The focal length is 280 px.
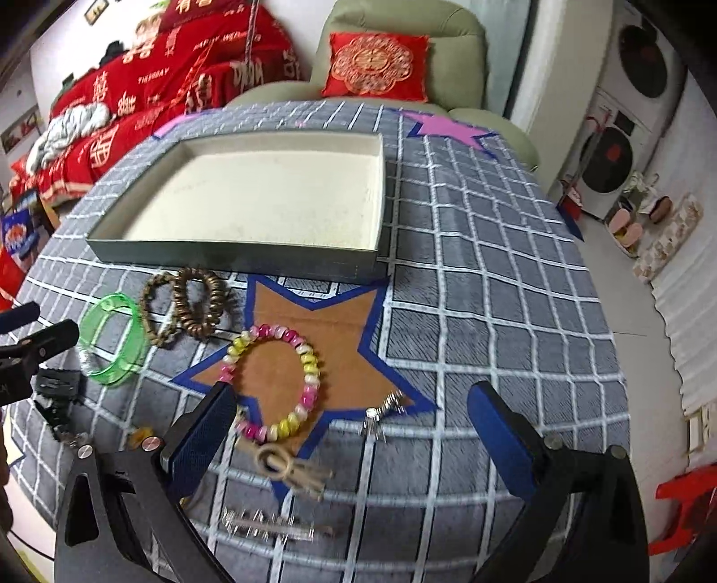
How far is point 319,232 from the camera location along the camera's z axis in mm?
224

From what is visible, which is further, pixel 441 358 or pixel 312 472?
pixel 441 358

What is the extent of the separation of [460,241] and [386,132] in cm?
24.8

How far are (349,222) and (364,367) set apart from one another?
129mm

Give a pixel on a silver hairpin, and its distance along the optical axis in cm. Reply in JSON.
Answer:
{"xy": [268, 528], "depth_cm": 10.8}

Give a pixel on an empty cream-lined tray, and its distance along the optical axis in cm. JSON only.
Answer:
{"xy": [233, 258], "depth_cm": 18.4}

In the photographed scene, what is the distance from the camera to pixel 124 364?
0.494 ft

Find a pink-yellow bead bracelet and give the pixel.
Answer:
(273, 381)

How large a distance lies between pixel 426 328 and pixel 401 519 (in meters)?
0.123

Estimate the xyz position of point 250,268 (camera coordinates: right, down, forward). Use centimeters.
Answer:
(-7.4, -2.8, 19.3)

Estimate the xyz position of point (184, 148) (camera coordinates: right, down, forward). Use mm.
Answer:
(-240, -228, 295)

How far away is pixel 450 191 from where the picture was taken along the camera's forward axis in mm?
272

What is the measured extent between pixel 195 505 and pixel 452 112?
1.228 meters

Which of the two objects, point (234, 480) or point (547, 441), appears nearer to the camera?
point (547, 441)

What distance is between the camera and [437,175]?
29.2cm

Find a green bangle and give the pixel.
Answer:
(114,340)

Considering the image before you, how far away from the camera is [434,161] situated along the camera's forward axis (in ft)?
1.021

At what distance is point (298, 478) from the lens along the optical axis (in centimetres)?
12.7

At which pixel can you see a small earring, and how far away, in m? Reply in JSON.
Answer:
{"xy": [381, 411], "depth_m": 0.149}

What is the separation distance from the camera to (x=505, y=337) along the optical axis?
18.0 cm

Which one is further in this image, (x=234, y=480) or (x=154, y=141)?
(x=154, y=141)

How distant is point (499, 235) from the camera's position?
9.63 inches

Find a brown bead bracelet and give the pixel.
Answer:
(196, 305)
